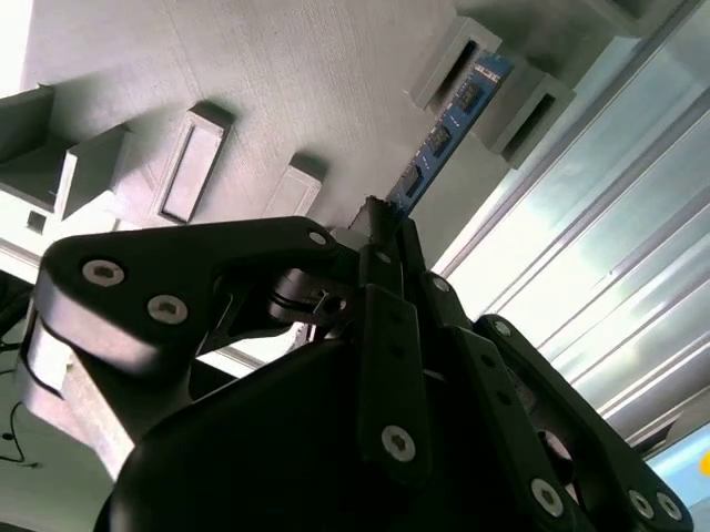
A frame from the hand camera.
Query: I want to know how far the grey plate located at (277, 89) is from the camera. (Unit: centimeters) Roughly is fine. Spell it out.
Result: nineteen centimetres
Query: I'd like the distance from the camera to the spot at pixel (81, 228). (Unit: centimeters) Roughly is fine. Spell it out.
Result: twenty-three centimetres
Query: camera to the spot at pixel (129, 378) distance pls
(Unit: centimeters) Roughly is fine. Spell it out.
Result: seven centimetres
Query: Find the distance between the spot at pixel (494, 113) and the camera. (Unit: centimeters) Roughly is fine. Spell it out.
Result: nineteen centimetres
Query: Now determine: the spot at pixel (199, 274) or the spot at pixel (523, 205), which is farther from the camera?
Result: the spot at pixel (523, 205)
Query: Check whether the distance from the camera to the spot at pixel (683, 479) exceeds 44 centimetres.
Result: no
